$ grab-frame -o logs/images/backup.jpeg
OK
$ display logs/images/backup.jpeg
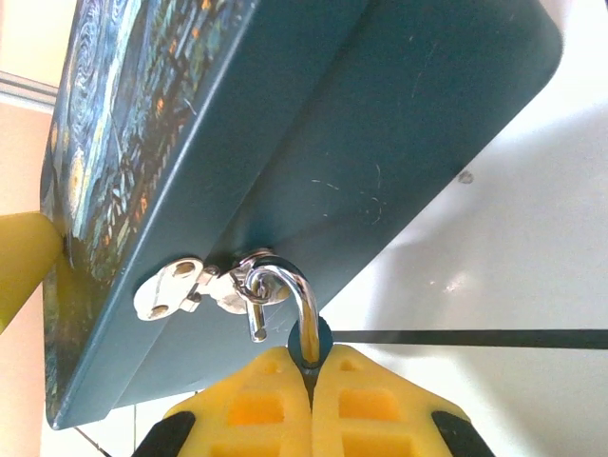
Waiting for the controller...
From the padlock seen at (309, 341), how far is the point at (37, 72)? 78.4 cm.
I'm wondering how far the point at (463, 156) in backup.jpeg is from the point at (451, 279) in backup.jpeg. 3.2 cm.
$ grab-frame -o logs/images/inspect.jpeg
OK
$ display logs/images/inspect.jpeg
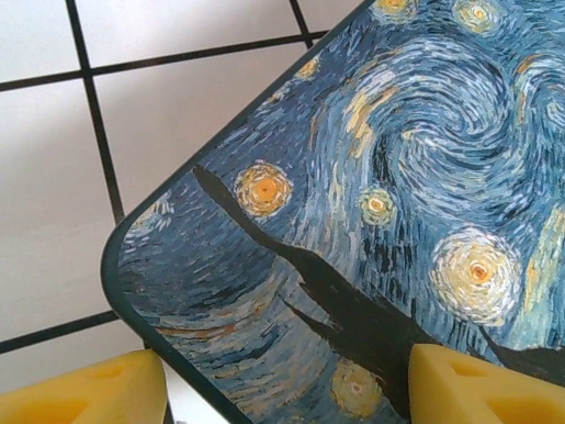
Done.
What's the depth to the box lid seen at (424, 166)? 10.7 cm.
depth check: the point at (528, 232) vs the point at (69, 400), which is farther The point at (528, 232).
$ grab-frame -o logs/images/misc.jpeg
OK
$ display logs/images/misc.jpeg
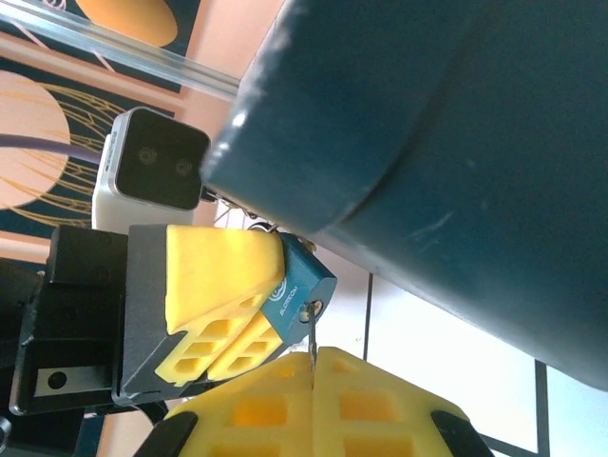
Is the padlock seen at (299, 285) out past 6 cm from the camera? Yep.
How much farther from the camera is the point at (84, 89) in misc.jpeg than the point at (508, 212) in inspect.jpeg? 60.7 cm.
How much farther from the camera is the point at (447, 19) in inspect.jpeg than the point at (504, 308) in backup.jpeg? 3.1 cm.
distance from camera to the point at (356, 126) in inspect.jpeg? 10.7 cm.
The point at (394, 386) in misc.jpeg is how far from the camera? 7.1 cm.
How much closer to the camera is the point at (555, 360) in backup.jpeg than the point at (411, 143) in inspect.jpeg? 2.7 cm.
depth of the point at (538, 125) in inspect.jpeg 11.8 cm.
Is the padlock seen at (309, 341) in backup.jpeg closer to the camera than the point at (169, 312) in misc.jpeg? Yep.
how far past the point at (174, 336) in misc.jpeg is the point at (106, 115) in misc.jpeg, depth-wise 61.7 cm.
